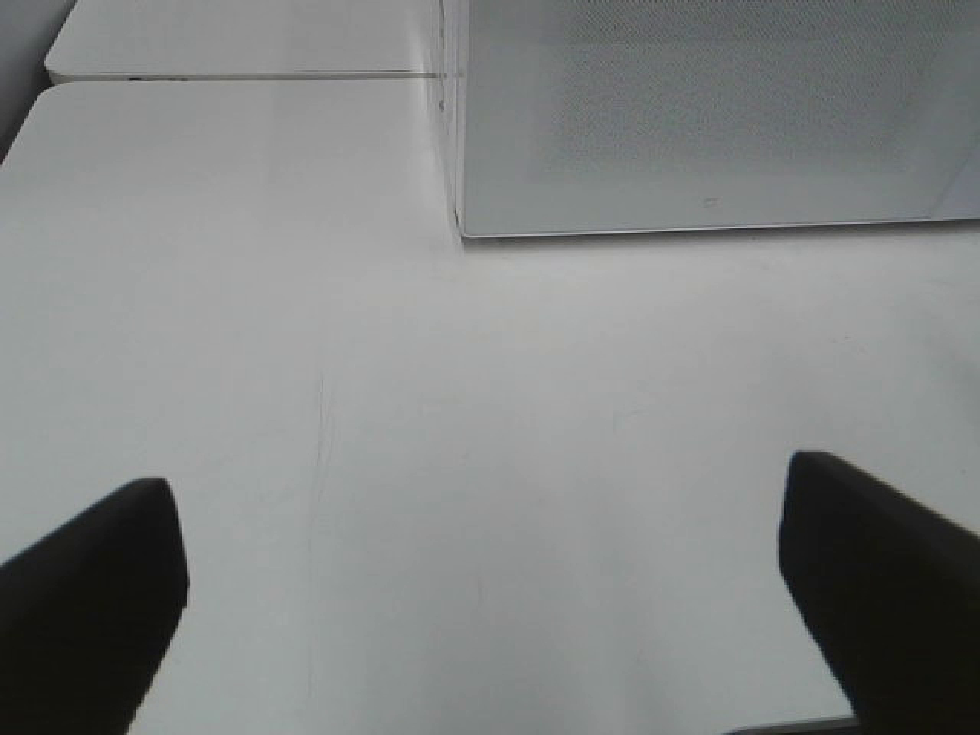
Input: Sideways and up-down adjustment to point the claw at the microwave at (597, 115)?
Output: right 2.9 in; up 1.3 in
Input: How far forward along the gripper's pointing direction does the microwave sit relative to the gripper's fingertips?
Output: around 14.9 in
